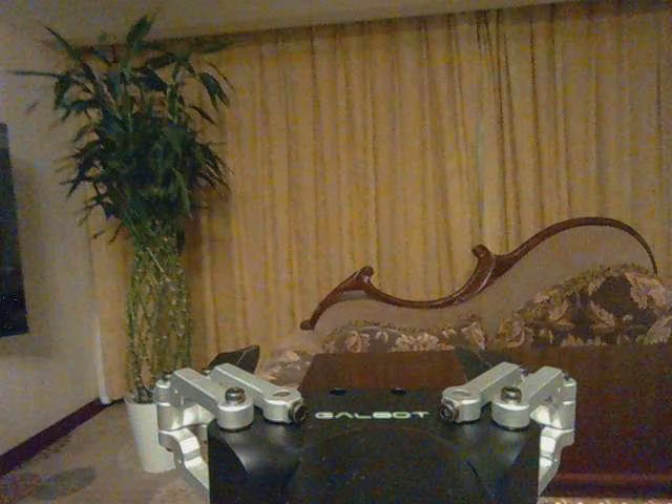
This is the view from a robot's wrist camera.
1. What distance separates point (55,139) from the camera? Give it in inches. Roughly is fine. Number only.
96
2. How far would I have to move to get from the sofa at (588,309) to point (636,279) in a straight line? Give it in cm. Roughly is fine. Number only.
23
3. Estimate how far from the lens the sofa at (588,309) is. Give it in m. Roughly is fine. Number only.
1.69
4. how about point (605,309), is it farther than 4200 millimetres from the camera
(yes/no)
No.
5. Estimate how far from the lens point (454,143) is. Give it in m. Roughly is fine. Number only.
2.48
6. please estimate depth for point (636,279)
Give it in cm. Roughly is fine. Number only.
169
